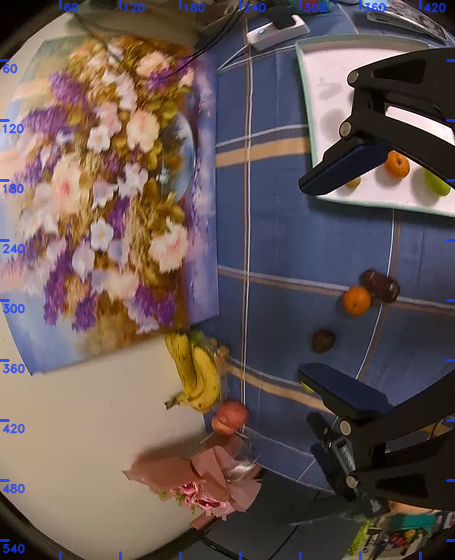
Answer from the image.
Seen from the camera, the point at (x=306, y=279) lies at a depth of 31.0cm.
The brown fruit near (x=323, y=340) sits 29.2cm from the camera.
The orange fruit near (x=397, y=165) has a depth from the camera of 17.2cm.
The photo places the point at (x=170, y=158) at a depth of 29.7cm.
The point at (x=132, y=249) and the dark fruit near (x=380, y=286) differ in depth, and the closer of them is the dark fruit near (x=380, y=286).
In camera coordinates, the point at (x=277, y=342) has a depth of 36.7cm.
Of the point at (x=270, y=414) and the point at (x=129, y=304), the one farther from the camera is the point at (x=270, y=414).
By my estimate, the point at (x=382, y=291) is 22.6cm from the camera.
